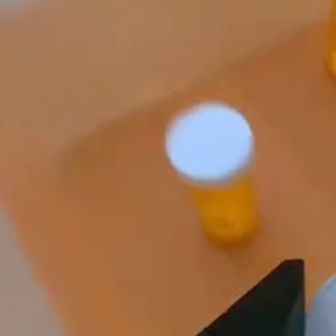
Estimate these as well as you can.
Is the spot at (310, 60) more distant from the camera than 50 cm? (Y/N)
N
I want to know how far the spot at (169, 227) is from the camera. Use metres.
0.229 m from the camera.
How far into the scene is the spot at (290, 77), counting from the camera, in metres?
Roughly 0.253 m.
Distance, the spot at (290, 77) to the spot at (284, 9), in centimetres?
Close to 4.1 cm.
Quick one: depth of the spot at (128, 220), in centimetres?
23.4 cm or so.
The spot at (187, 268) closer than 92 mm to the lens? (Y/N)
N
